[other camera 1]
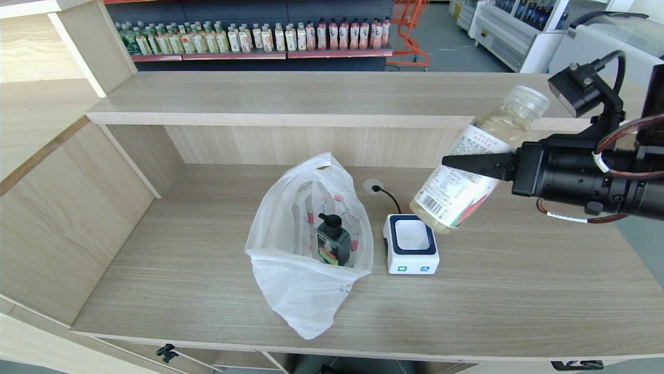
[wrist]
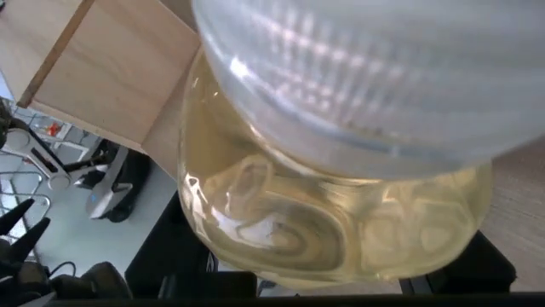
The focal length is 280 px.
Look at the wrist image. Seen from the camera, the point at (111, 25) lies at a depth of 0.58 metres.
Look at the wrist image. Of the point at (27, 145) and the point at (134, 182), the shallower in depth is the point at (27, 145).
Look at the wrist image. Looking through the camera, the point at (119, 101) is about 0.65 metres away.
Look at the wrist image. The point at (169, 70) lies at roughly 0.70 metres from the camera.
